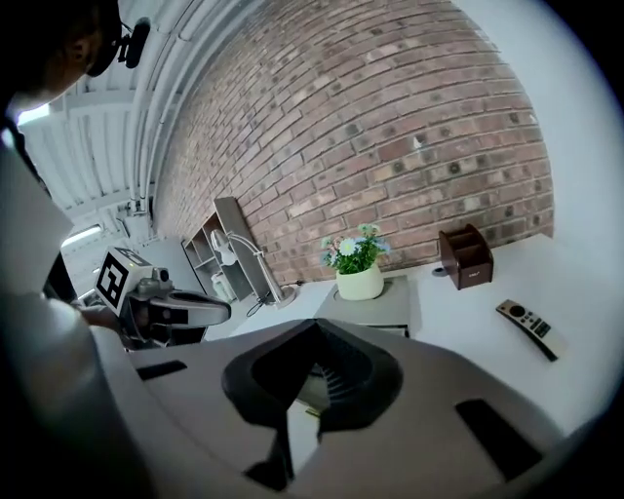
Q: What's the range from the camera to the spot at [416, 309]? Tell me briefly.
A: I'd say 311 mm.
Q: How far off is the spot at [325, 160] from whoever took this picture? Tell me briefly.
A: Approximately 490 mm.
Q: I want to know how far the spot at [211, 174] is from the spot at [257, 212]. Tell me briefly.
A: About 513 mm.
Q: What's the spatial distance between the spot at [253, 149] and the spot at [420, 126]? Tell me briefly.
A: My estimate is 687 mm.
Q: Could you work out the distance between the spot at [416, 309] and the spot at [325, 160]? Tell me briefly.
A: approx 551 mm
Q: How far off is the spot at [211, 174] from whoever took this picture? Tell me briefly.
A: 809 mm, roughly.
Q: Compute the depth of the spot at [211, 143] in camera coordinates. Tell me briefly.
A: Somewhere near 715 mm.
